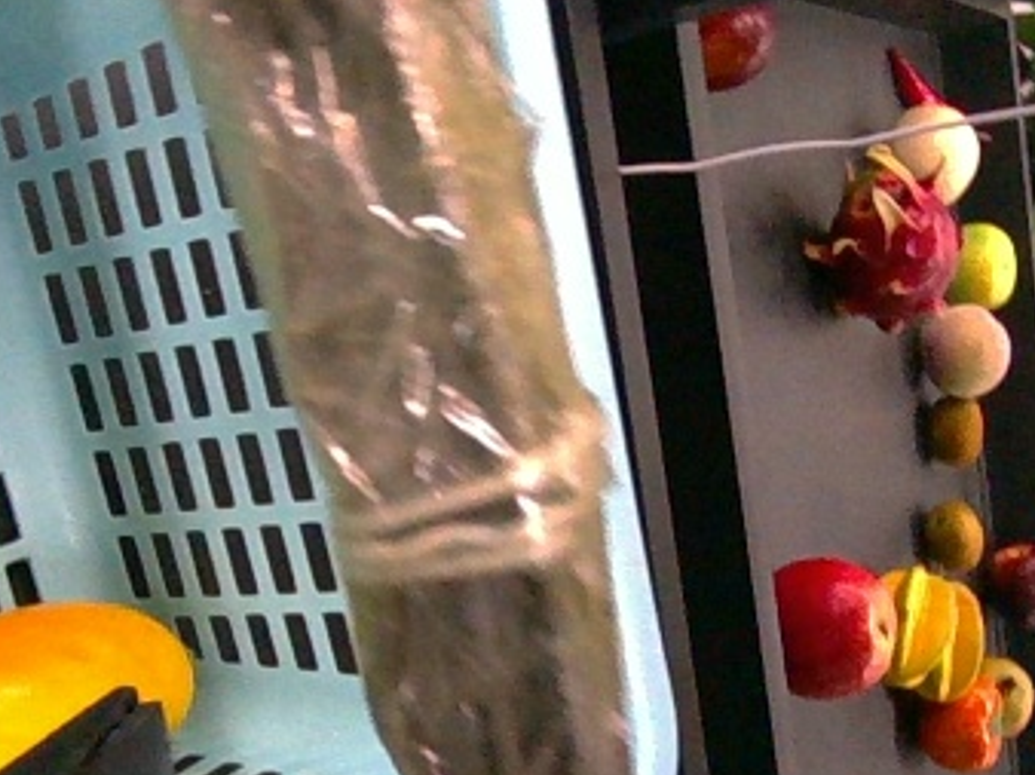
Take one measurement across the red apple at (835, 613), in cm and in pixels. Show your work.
Actual size ≈ 9.3 cm
Endpoints: (835, 559), (835, 696)
Apparent size = 696 - 559 = 137 px
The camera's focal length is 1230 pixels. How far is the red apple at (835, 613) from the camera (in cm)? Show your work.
Depth = focal length × actual size / apparent size = 1230 × 9.3 / 137 = 83.5 cm
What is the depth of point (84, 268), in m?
0.362
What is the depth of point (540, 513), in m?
0.070
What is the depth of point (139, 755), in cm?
9.6
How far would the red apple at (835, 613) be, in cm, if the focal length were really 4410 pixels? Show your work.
Depth = focal length × actual size / apparent size = 4410 × 9.3 / 137 = 299.4 cm
